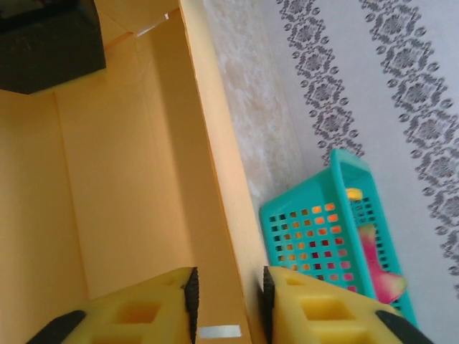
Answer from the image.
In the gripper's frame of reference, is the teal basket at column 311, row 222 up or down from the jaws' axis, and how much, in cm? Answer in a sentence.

Go 8.8 centimeters down.

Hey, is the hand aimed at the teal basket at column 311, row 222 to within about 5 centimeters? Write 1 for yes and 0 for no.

0

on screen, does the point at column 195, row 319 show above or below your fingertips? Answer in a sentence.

In the shot, the point at column 195, row 319 is below the fingertips.

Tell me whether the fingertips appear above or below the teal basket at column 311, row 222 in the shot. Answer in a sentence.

In the shot, the fingertips are below the teal basket at column 311, row 222.

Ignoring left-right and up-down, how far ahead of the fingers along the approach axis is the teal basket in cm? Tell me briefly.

Around 15.7 centimeters forward.

